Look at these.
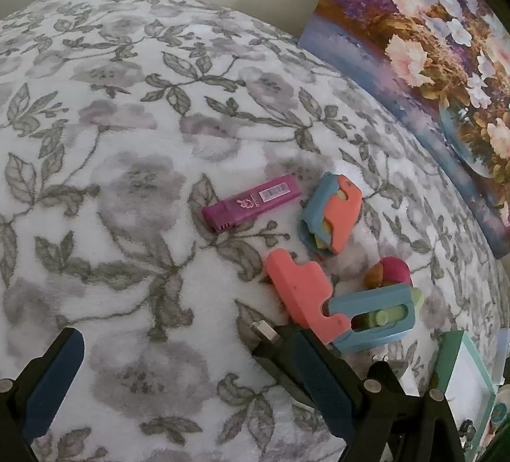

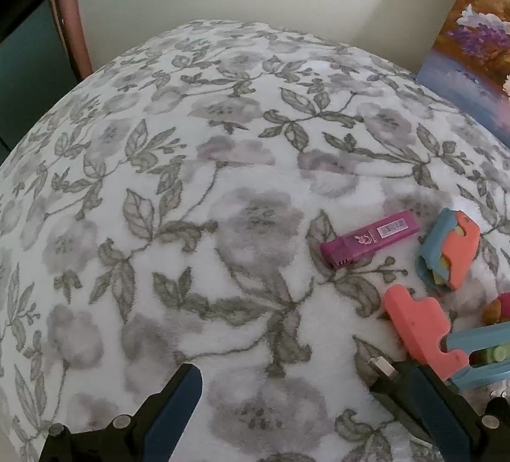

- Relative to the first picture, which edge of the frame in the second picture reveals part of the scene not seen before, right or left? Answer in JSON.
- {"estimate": "left"}
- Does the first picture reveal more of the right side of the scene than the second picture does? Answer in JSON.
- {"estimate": "yes"}
